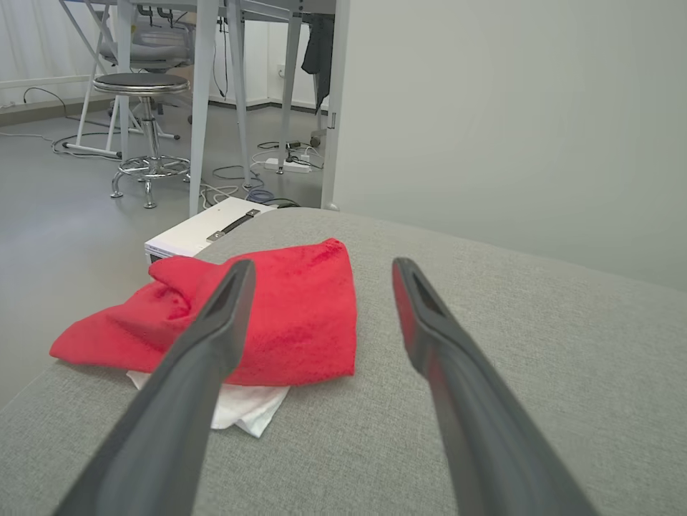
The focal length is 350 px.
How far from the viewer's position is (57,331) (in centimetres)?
74.1

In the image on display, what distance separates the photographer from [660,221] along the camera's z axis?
60.9cm

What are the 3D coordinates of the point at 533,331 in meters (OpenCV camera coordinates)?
(0.174, 0.067, 0.337)

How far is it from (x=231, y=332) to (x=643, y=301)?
0.487 meters

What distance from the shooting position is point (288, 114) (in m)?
1.607

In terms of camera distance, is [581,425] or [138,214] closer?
[581,425]

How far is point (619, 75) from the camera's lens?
53.5cm

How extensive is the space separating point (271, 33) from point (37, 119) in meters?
1.938

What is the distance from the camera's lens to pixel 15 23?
192.8cm

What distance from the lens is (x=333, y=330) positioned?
0.262 metres

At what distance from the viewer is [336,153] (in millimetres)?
783

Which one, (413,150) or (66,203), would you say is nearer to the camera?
(413,150)

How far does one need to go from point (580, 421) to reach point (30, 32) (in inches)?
130.34

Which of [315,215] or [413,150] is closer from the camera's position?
[315,215]

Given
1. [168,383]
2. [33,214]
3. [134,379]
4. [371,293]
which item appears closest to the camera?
[168,383]

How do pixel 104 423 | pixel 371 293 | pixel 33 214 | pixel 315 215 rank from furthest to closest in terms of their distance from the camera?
pixel 33 214 > pixel 315 215 > pixel 371 293 > pixel 104 423

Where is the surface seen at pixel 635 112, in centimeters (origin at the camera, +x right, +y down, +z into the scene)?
(44.5, -22.2, 55.0)

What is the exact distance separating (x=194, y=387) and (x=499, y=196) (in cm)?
71.9

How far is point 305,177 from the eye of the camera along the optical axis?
1.768 meters

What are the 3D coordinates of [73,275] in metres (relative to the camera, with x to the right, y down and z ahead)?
(-0.758, 0.051, 0.902)

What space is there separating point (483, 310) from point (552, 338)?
6.1cm

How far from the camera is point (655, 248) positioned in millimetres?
632

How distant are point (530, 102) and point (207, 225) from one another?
72.8cm
